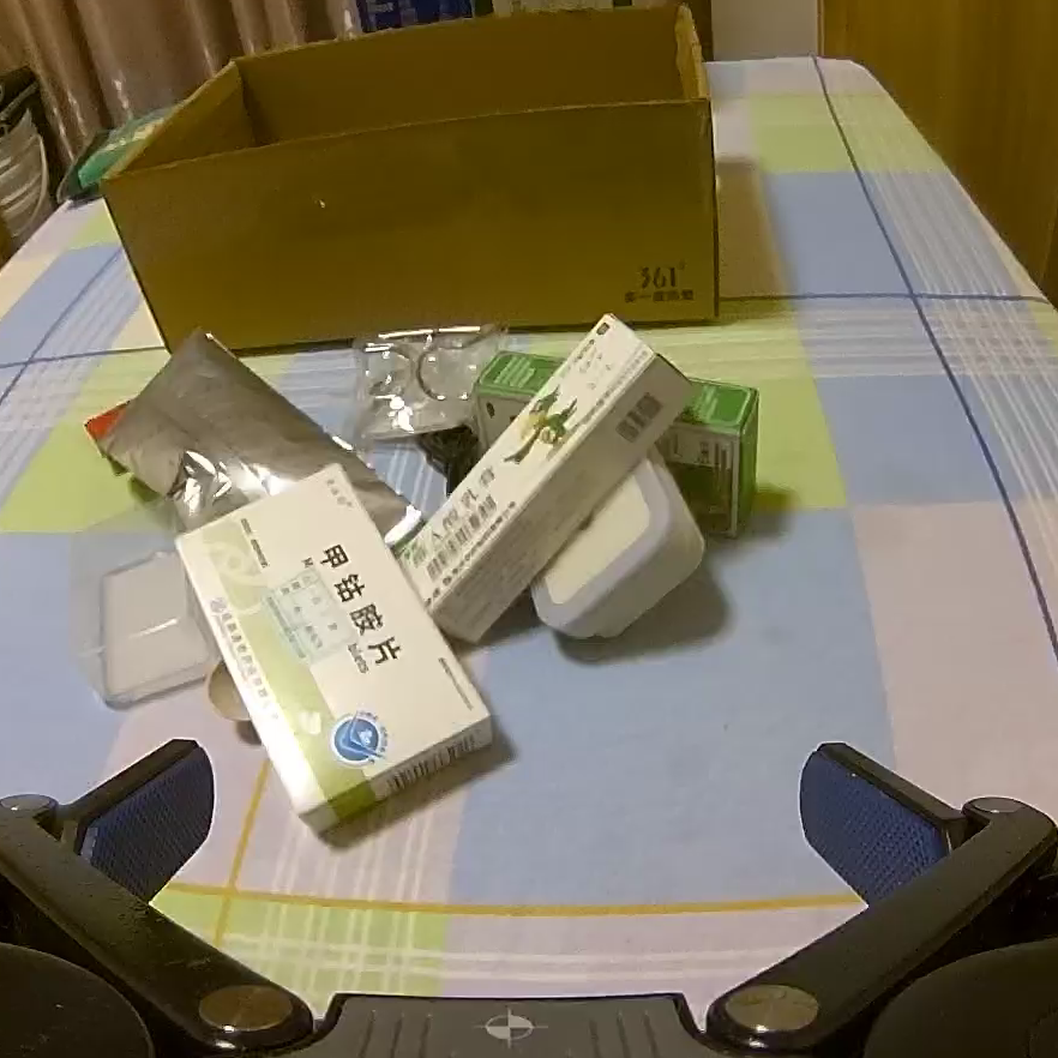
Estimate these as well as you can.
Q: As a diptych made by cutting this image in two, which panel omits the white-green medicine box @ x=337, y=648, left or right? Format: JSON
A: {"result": "right"}
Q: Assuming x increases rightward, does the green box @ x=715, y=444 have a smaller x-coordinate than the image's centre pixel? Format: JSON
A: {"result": "no"}
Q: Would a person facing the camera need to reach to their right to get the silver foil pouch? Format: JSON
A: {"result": "yes"}
